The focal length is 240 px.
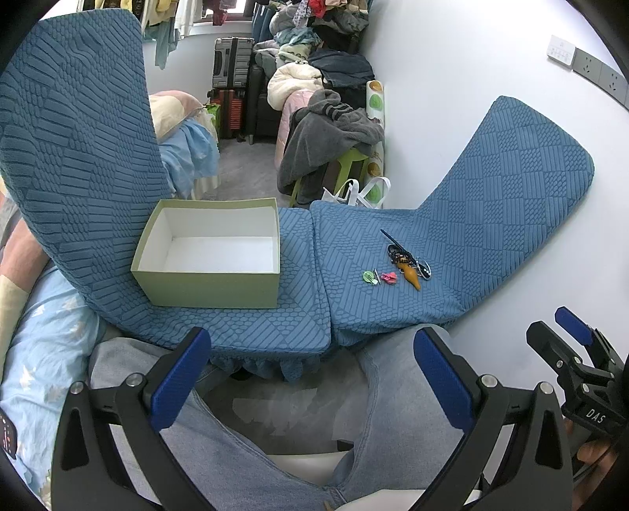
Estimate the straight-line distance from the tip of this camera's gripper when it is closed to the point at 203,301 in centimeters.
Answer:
30.7

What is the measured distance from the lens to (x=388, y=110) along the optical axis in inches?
40.01

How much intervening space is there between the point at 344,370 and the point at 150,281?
2.263ft

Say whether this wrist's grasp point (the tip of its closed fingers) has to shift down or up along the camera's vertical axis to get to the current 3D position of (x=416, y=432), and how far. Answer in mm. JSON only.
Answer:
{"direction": "down", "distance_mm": 193}

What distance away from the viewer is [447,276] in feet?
1.892

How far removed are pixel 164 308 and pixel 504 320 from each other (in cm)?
77.6

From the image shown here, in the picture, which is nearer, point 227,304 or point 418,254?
point 227,304

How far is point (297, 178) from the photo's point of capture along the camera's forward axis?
1.101 meters

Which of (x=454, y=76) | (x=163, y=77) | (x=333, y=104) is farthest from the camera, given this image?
(x=163, y=77)

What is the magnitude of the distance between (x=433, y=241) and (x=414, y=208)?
0.319m

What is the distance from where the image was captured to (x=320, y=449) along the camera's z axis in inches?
23.12

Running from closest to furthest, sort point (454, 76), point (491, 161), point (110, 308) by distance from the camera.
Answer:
point (110, 308)
point (491, 161)
point (454, 76)

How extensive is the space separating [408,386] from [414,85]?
3.636 feet

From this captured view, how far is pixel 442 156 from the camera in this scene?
0.711 meters

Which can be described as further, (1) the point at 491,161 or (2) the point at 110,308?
(1) the point at 491,161

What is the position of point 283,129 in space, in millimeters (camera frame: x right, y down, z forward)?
(-167, -751, 1246)

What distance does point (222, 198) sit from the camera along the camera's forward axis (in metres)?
1.224

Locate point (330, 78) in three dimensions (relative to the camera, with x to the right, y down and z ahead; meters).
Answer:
(0.098, -0.972, 1.032)

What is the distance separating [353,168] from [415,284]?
0.694m

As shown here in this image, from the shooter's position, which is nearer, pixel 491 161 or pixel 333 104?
pixel 491 161

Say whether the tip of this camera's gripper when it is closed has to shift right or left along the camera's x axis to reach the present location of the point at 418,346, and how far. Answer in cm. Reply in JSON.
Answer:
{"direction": "right", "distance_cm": 5.2}

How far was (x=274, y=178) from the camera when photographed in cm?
141.6

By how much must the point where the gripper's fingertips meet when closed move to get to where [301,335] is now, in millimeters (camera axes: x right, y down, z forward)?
(-18, 95, 273)

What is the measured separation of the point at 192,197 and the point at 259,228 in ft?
1.446

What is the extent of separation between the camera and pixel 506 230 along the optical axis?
1.376 ft

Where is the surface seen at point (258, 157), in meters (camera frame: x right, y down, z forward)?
(-0.374, -0.711, 1.555)

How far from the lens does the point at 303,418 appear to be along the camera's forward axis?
650mm
